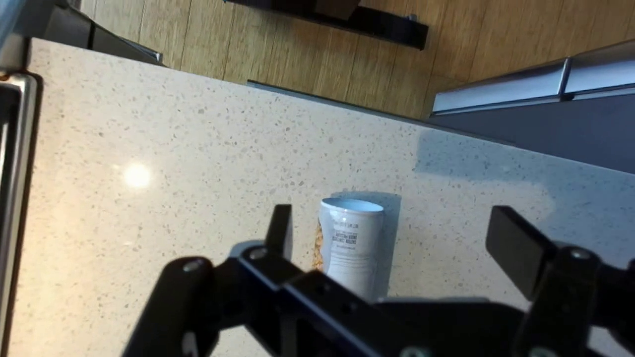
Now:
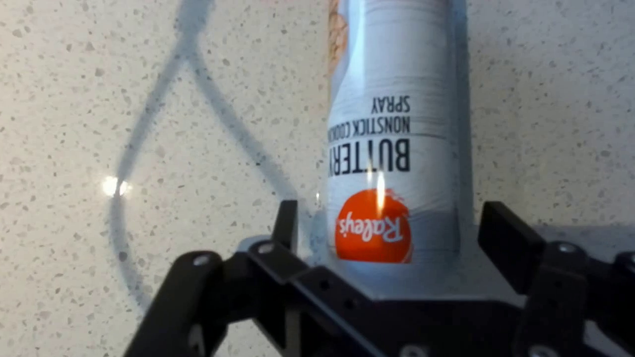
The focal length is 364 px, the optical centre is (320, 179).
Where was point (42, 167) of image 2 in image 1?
hidden
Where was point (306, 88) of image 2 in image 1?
hidden
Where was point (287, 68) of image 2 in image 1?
hidden
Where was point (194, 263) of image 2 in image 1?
on the gripper
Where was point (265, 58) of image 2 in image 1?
hidden
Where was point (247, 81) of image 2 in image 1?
hidden
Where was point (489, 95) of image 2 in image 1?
[396, 258]
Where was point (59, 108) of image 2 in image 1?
hidden
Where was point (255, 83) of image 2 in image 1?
hidden
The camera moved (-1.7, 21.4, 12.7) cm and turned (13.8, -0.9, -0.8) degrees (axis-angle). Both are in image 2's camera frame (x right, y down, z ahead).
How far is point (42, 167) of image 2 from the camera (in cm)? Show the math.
Same point in image 1: hidden, so can't triangulate
Depth ≈ 18.0 cm
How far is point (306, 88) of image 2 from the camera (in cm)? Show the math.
Same point in image 1: hidden, so can't triangulate
Depth ≈ 19.5 cm
